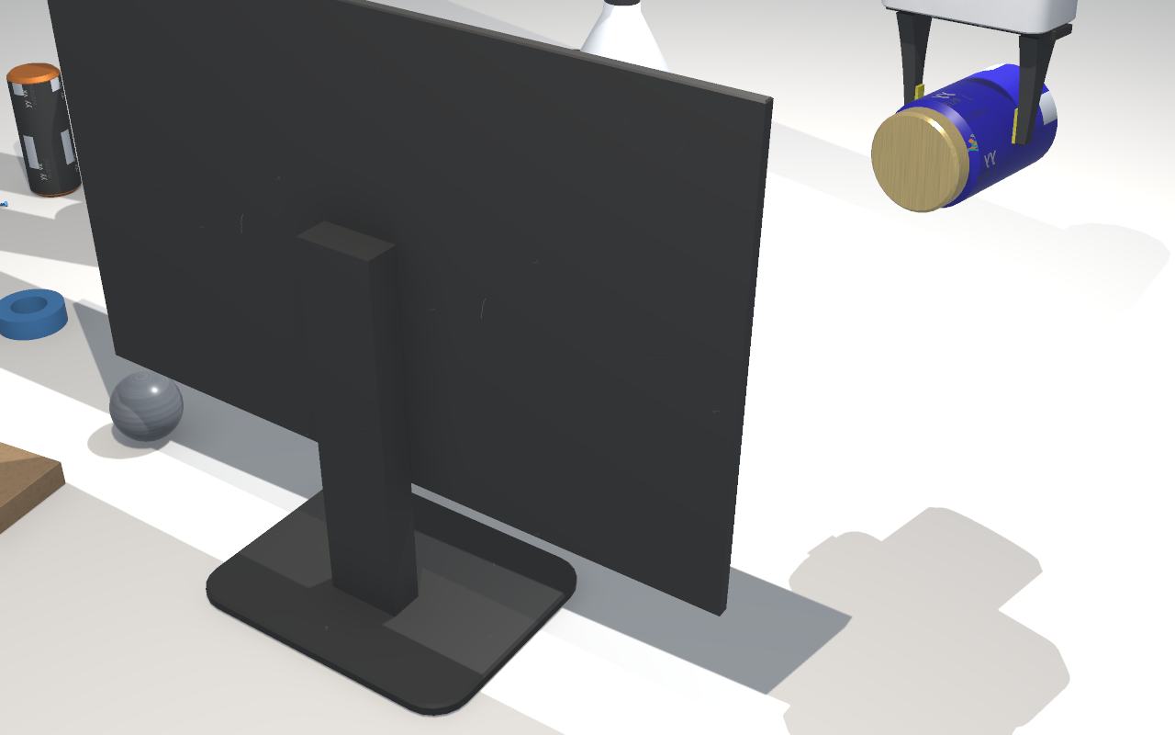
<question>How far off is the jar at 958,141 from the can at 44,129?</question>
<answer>approx. 100.4 cm</answer>
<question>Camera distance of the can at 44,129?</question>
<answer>approx. 145.2 cm</answer>
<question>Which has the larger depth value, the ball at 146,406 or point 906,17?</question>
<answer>the ball at 146,406</answer>
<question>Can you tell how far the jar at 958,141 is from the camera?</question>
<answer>approx. 84.5 cm</answer>
